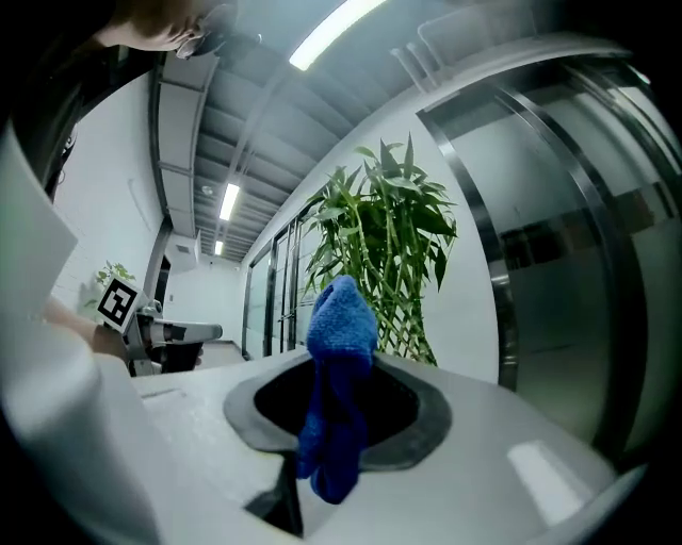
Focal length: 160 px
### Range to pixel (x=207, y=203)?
About 278 cm

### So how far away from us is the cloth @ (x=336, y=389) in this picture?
About 7 cm

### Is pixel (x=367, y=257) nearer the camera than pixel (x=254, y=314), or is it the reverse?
Pixel (x=367, y=257)

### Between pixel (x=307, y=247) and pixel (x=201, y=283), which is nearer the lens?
Pixel (x=307, y=247)

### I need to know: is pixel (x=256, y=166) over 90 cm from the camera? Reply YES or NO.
YES

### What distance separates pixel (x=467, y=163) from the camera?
About 70 cm

